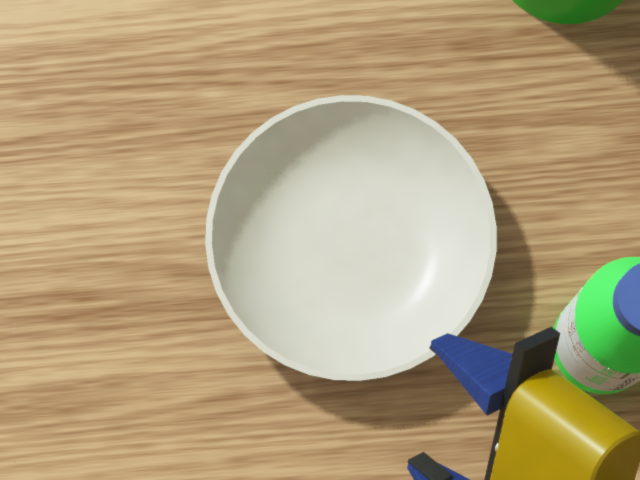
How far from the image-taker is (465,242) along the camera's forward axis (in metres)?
0.832

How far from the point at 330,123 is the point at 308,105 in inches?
0.68

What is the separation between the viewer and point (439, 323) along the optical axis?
2.695 ft

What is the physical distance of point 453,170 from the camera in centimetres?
83.3

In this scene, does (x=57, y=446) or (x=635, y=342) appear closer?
(x=635, y=342)

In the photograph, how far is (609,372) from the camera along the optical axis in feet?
2.496

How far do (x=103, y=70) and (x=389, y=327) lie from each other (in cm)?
19.3

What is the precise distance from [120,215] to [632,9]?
27.6cm

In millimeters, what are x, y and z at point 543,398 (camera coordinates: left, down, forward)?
(-87, 62, 676)

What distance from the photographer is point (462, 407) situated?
2.727 feet

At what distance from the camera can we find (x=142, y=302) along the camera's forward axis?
0.842 meters

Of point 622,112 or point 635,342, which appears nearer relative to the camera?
point 635,342

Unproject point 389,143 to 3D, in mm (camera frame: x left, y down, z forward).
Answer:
(-34, -47, 844)

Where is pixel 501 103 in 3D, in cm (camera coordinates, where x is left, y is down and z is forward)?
(-9.0, -6.8, 86.1)

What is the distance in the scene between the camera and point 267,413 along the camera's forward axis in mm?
831

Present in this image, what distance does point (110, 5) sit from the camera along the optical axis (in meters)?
0.872

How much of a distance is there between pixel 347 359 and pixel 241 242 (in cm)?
7.7

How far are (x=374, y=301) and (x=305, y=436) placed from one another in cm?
7.3

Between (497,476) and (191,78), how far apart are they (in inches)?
10.90

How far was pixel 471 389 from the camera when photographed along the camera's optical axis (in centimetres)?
69.8

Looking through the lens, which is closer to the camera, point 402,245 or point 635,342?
point 635,342
